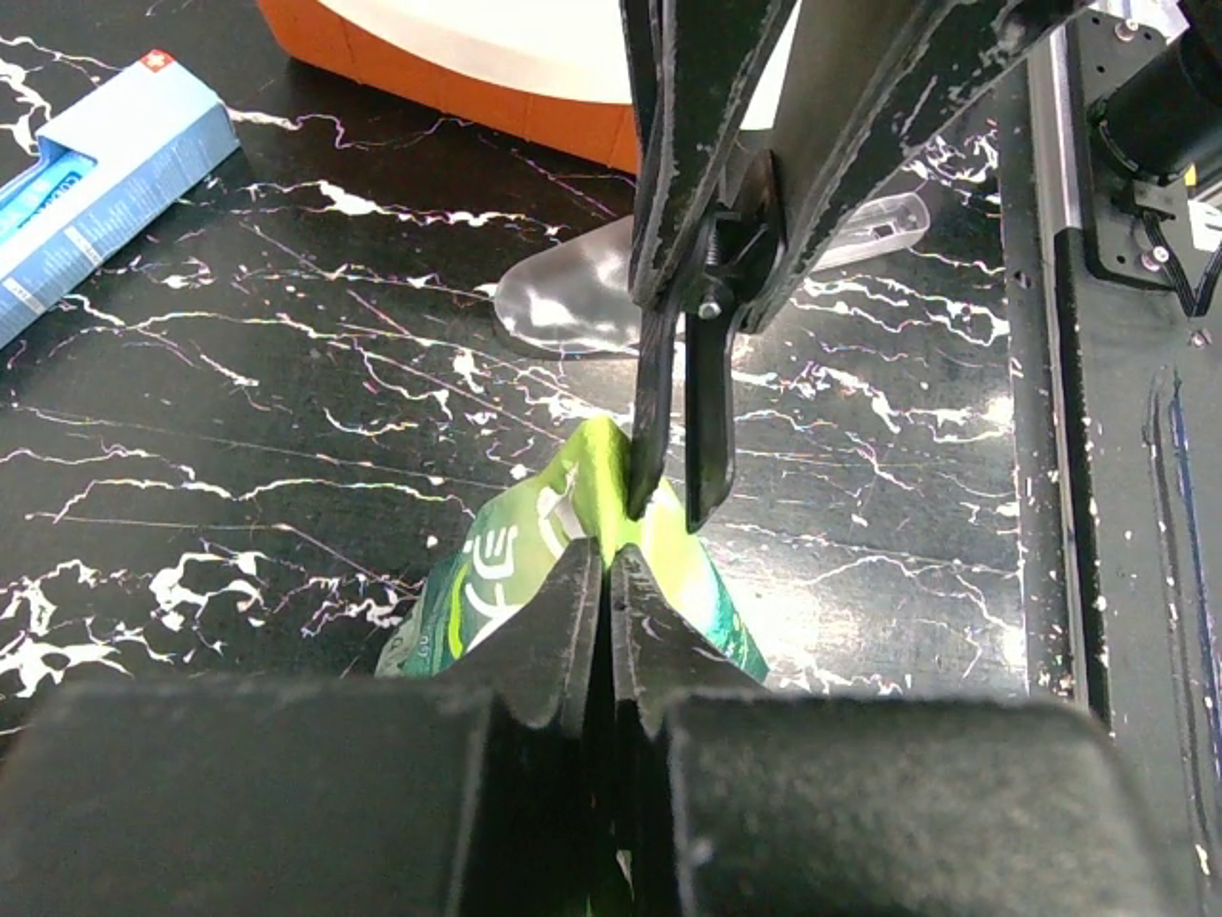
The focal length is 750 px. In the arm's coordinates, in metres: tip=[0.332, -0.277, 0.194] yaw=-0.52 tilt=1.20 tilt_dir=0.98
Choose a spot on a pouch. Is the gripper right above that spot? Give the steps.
Pouch: at (501, 574)
Spot straight below the gripper: (531, 645)
Gap right in the picture ≈ -0.019 m
Gap up in the picture ≈ 0.001 m
Picture right, in the arm's axes = (cos(yaw), sin(yaw)) = (cos(-0.52), sin(-0.52)) = (0.868, -0.497)
Picture up, in the arm's axes = (-sin(yaw), cos(yaw)) = (0.497, 0.868)
Move = gap right × picture right + gap up × picture up = -0.019 × (0.868, -0.497) + 0.001 × (0.497, 0.868) = (-0.016, 0.010) m
Target = tip + move = (0.332, -0.277) + (-0.016, 0.010) = (0.316, -0.267) m
Distance to move = √((-0.016)² + 0.010²) = 0.019 m
Lined up (within 0.02 m)? 0.019 < 0.02, so yes
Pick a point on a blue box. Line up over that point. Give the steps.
Blue box: at (105, 182)
Spot straight below the gripper: (531, 645)
Gap right in the picture ≈ -0.185 m
Gap up in the picture ≈ 0.174 m
Picture right, in the arm's axes = (cos(yaw), sin(yaw)) = (cos(-0.52), sin(-0.52)) = (0.868, -0.497)
Picture up, in the arm's axes = (-sin(yaw), cos(yaw)) = (0.497, 0.868)
Move = gap right × picture right + gap up × picture up = -0.185 × (0.868, -0.497) + 0.174 × (0.497, 0.868) = (-0.074, 0.243) m
Target = tip + move = (0.332, -0.277) + (-0.074, 0.243) = (0.258, -0.034) m
Distance to move = √((-0.074)² + 0.243²) = 0.254 m
Lined up before moving (within 0.02 m)? 0.254 ≥ 0.02, so no
